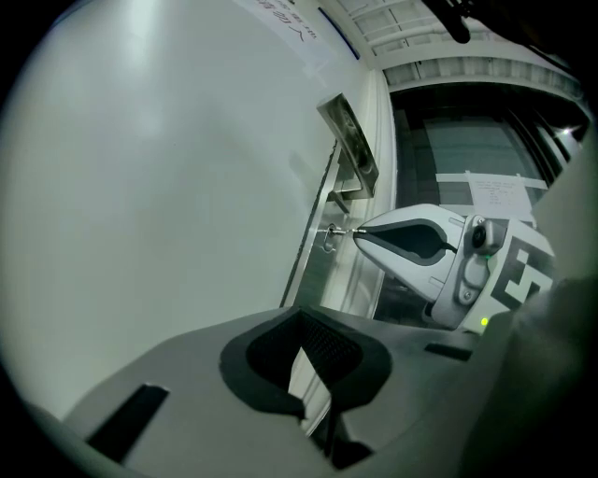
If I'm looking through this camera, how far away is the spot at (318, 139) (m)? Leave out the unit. 0.171
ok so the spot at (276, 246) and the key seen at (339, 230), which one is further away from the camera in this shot key seen at (339, 230)
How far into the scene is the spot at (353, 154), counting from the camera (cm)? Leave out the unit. 12.7
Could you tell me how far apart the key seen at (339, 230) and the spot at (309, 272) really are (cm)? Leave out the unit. 7.8
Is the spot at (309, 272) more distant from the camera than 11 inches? no
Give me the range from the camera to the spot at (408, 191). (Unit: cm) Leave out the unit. 48.8
